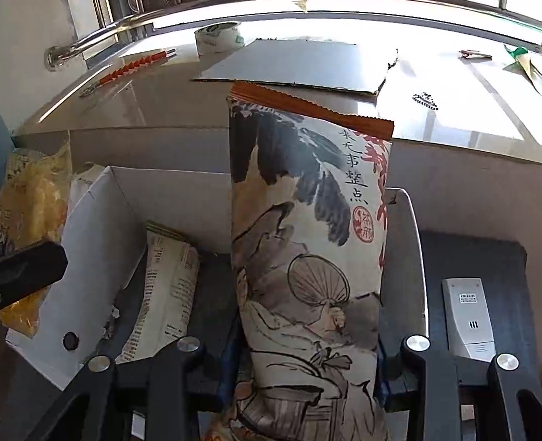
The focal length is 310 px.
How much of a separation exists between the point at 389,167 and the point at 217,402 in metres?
0.269

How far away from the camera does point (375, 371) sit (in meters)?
0.071

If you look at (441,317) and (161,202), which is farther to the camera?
(161,202)

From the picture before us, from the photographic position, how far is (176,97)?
0.390 metres

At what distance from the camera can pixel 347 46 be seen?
0.450 meters

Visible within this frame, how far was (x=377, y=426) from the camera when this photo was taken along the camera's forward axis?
0.217 feet

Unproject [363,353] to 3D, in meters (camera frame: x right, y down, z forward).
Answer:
(0.023, 0.035, 0.072)

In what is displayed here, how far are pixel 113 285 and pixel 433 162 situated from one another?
0.357 metres

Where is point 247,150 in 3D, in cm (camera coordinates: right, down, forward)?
(-0.8, -2.3, 10.1)

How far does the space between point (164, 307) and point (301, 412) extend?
0.752 ft

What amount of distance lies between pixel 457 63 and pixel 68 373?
67.2 centimetres

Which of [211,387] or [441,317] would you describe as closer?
[211,387]

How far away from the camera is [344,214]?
0.089 metres

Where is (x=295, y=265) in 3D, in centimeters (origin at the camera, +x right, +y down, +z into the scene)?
(0.6, 1.2, 8.1)

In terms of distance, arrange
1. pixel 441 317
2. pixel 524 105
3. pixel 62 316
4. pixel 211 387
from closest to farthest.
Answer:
pixel 211 387 < pixel 62 316 < pixel 441 317 < pixel 524 105

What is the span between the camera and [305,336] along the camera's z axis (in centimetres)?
7.4

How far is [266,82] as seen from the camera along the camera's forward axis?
371 millimetres

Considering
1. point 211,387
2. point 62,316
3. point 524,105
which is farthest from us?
point 524,105

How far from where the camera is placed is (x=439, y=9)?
535mm

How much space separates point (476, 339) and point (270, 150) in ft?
0.822

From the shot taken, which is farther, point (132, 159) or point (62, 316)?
point (132, 159)

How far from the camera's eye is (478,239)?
1.008 ft

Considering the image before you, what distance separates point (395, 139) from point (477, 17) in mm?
509
